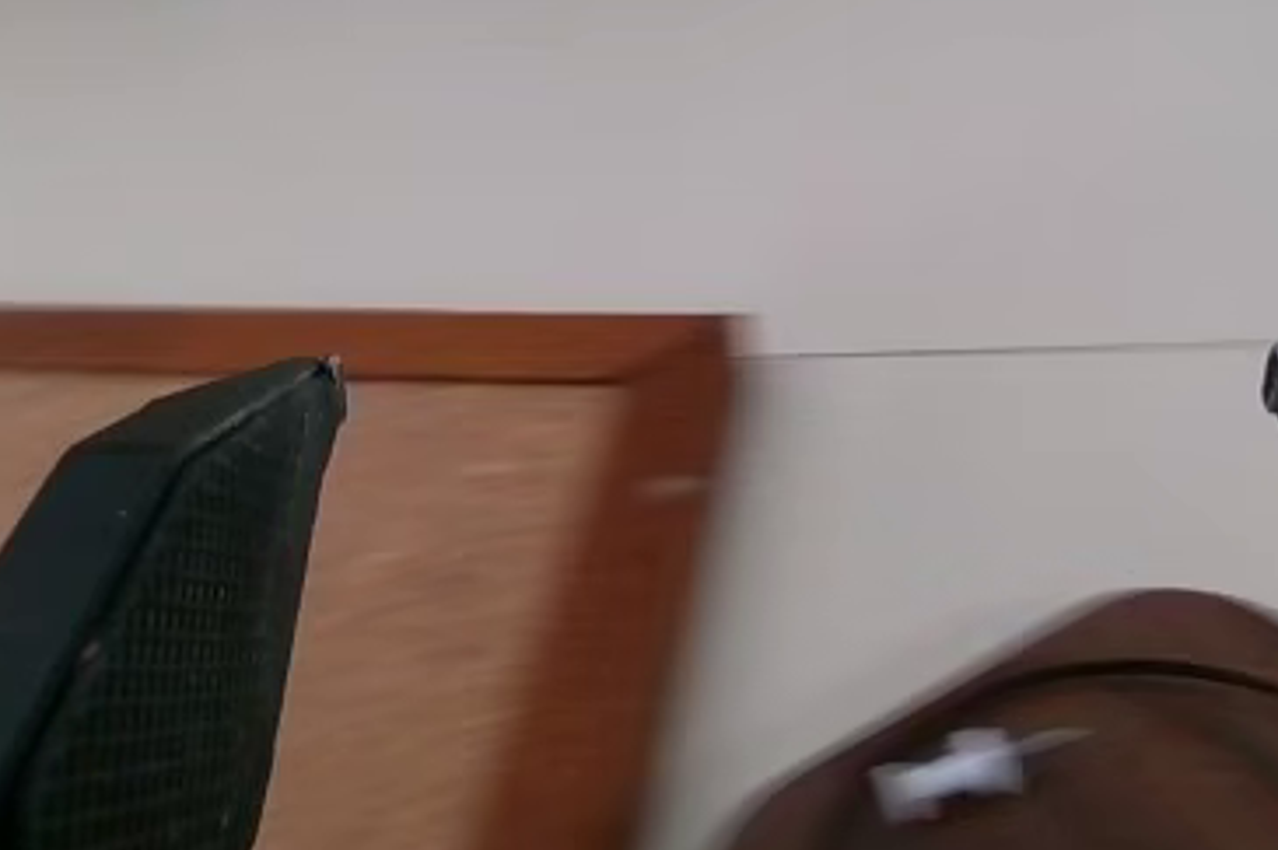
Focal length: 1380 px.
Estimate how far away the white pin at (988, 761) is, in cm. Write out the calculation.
Actual size ≈ 2.6 cm
Opposite edges: (878, 795), (1076, 735)
Size in the image = sqrt((1076 - 878)^2 + (795 - 735)^2) = 207 px
Distance = focal length * actual size / size in the image = 1380 * 2.6 / 207 = 17.3 cm
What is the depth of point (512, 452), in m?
0.22
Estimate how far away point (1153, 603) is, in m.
0.18
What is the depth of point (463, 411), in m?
0.23
